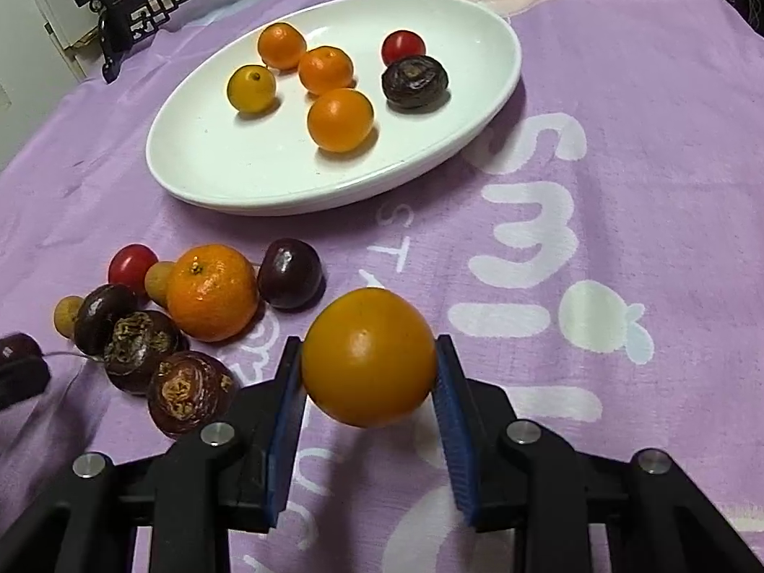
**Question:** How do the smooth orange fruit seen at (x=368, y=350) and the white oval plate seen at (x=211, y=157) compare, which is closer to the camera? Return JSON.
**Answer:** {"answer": "smooth orange fruit"}

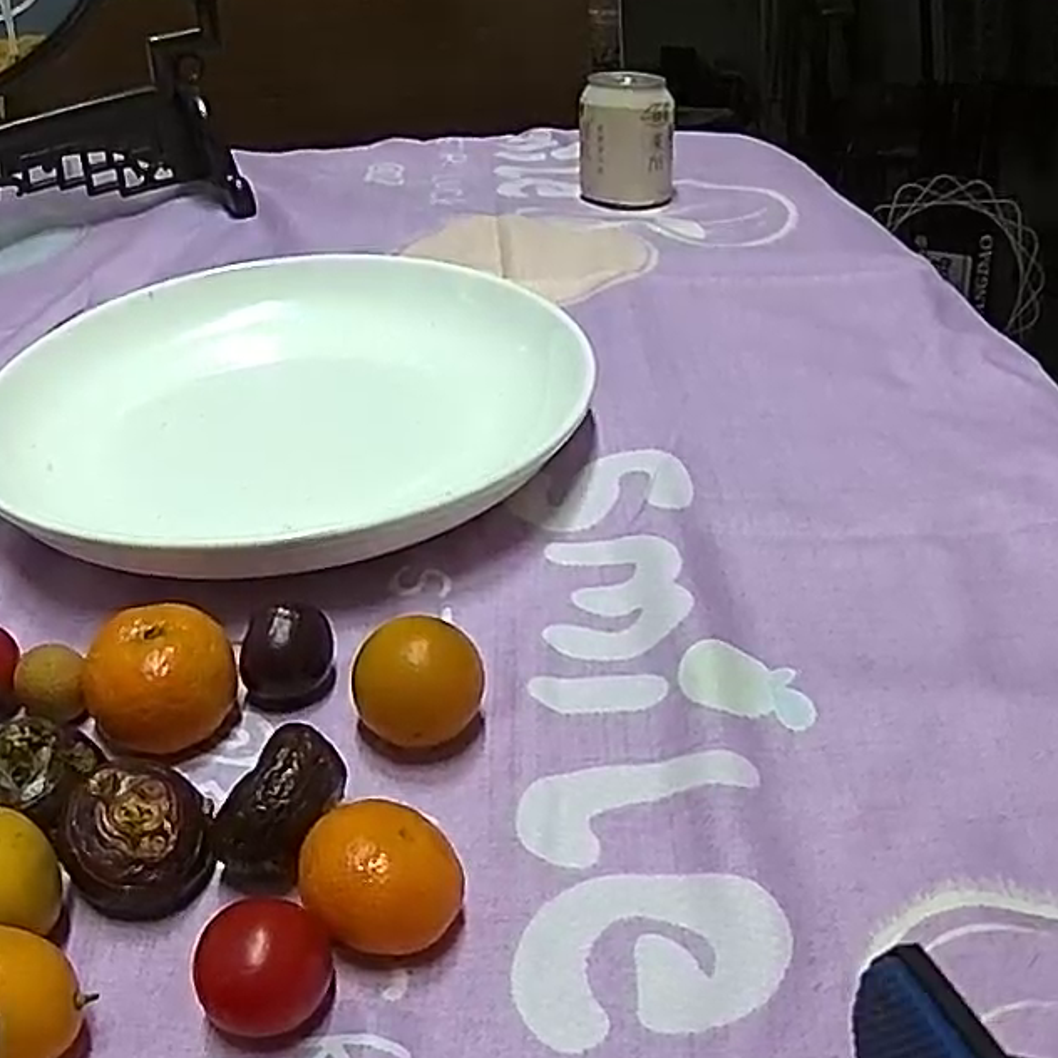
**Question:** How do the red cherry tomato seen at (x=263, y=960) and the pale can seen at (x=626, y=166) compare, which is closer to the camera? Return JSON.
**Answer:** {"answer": "red cherry tomato"}

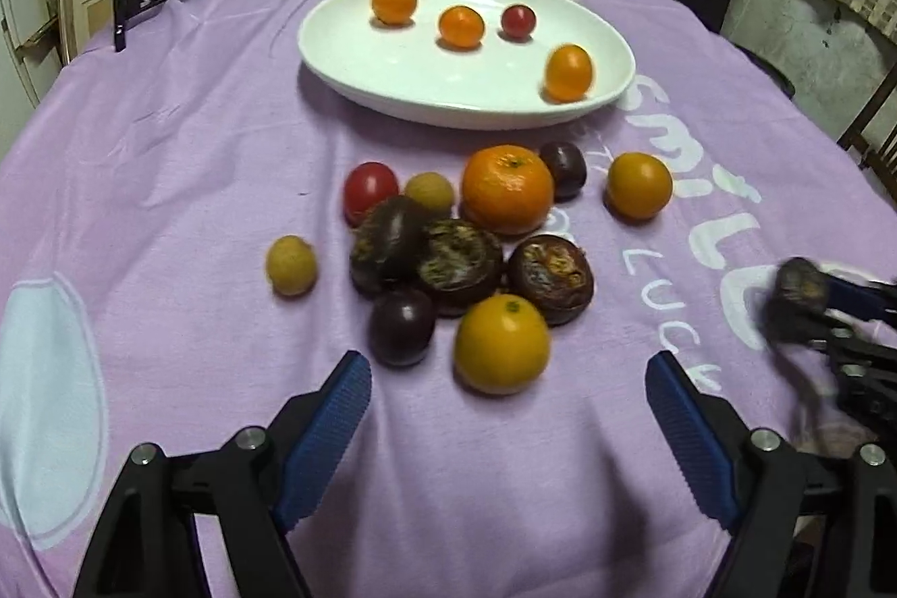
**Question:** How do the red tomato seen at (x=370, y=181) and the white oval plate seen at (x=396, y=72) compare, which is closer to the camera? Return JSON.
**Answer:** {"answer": "red tomato"}

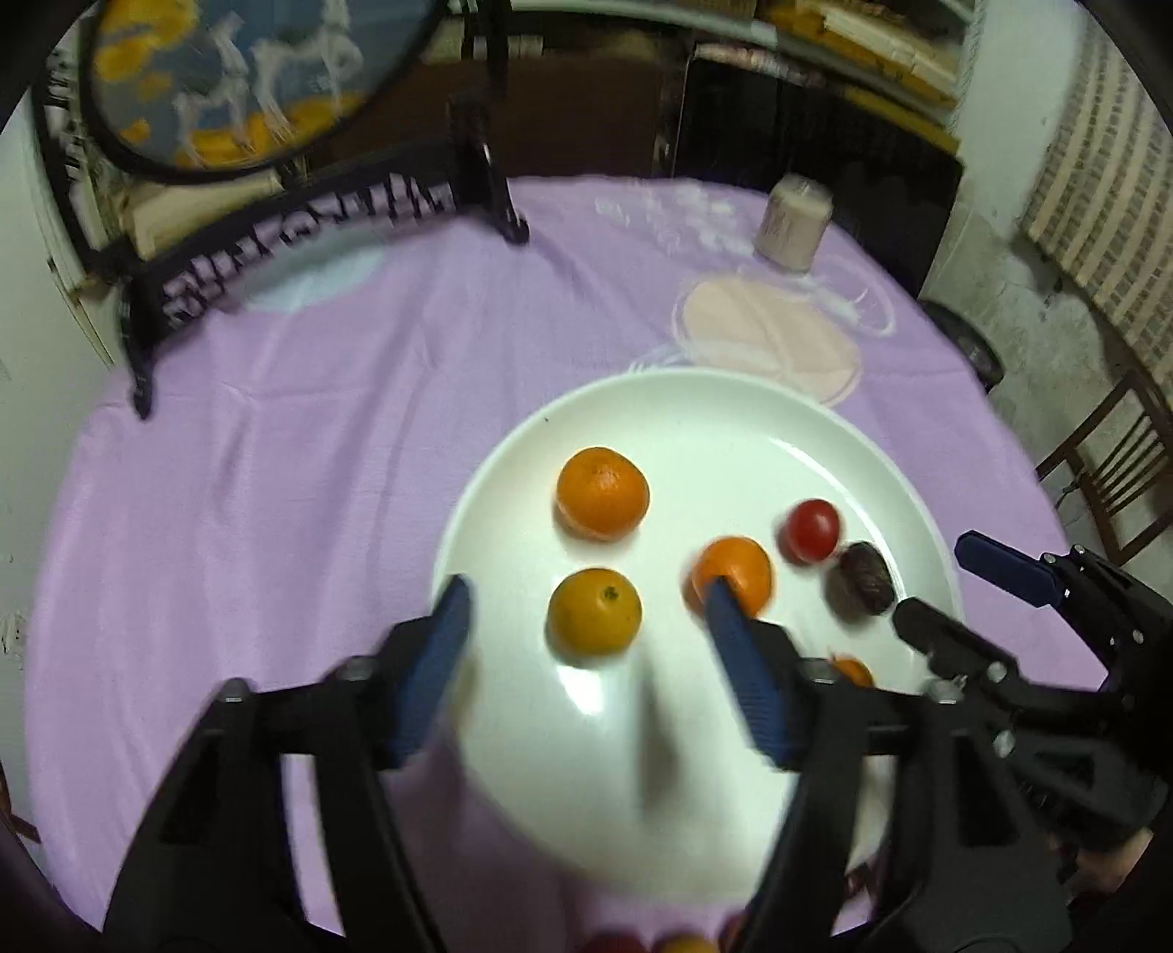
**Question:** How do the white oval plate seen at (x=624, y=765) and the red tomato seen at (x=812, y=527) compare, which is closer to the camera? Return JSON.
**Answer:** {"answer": "white oval plate"}

